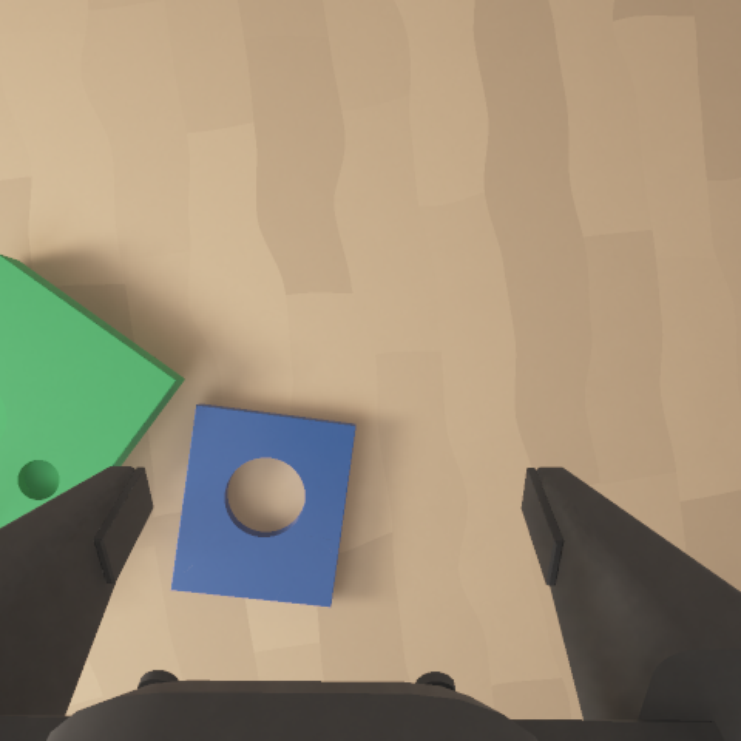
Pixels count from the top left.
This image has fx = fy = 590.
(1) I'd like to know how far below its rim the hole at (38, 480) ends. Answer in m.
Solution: 0.008
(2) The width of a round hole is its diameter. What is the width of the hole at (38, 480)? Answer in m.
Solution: 0.023
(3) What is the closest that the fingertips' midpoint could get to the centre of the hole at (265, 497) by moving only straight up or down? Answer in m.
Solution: 0.065
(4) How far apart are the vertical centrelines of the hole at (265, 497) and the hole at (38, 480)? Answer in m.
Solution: 0.128
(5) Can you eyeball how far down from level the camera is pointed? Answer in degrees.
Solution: 86
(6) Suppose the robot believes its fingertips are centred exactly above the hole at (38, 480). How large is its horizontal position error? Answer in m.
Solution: 0.171
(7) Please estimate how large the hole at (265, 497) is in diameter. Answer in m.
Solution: 0.049
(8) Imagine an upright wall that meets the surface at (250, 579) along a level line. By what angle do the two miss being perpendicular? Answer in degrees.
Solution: 0
